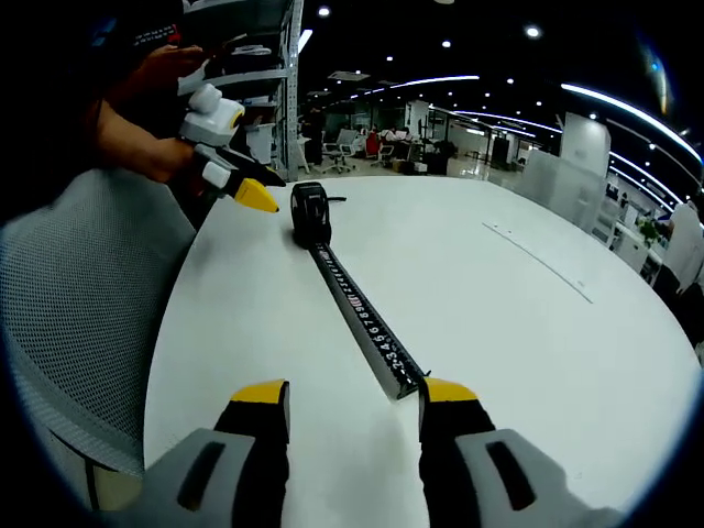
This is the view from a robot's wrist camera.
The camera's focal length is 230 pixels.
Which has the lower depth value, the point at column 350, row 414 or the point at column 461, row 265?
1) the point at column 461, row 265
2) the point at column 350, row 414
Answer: 2
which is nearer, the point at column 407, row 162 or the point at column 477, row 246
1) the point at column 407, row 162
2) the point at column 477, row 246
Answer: 2
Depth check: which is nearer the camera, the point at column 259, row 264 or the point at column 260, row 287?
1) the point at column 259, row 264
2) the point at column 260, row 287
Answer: 2
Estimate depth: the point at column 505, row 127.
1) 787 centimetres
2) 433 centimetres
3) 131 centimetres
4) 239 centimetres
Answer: 2
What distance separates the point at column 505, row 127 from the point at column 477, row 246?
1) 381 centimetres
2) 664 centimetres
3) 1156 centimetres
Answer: 2
